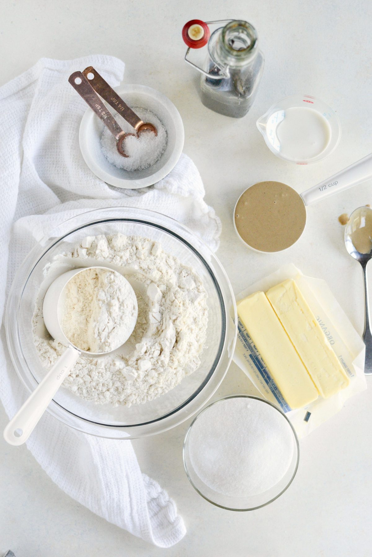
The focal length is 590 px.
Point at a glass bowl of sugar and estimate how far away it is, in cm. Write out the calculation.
Position in the image: (241, 453)
Edges: (189, 480), (292, 426)
Size in the image = sqrt((292 - 189)**2 + (480 - 426)**2) = 116 px
Physical size ~ 11.5 cm
Distance from the camera = focal length * physical size / size in the image = 590 * 11.5 / 116 = 58.5 cm
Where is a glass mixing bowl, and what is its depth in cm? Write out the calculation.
Position in the image: (164, 402)
Edges: (61, 224), (184, 419)
Size in the image = sqrt((184 - 61)**2 + (419 - 224)**2) = 231 px
Physical size ~ 21.2 cm
Distance from the camera = focal length * physical size / size in the image = 590 * 21.2 / 231 = 54.1 cm
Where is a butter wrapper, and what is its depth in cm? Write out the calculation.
Position in the image: (333, 335)
Edges: (291, 264), (318, 425)
Size in the image = sqrt((318 - 291)**2 + (425 - 264)**2) = 163 px
Physical size ~ 16.5 cm
Distance from the camera = focal length * physical size / size in the image = 590 * 16.5 / 163 = 59.7 cm
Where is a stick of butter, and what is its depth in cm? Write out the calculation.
Position in the image: (276, 351)
Edges: (247, 296), (305, 404)
Size in the image = sqrt((305 - 247)**2 + (404 - 296)**2) = 123 px
Physical size ~ 12.1 cm
Distance from the camera = focal length * physical size / size in the image = 590 * 12.1 / 123 = 58.0 cm
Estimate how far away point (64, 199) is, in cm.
58.6
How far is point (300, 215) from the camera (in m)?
0.592
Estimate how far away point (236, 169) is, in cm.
60.4
